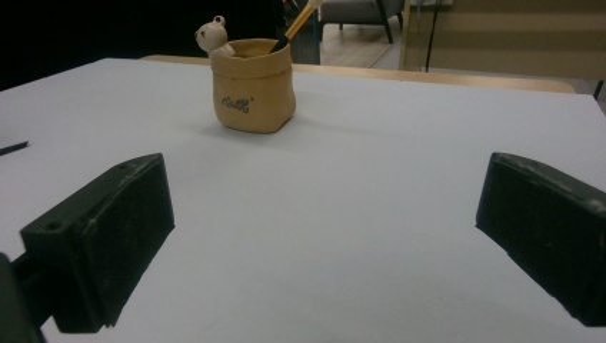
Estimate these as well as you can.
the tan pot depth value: 28.9 centimeters
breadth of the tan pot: 7.8 centimeters
